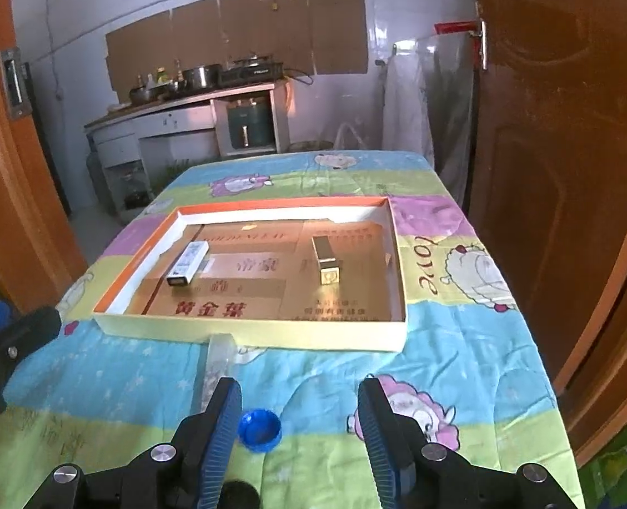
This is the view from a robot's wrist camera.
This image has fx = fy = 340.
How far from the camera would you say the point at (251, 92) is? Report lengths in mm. About 1690mm.
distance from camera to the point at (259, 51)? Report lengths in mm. About 1905mm.
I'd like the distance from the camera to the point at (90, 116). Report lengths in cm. About 212.8cm.
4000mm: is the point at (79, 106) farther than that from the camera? No.
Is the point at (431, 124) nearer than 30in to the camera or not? No.
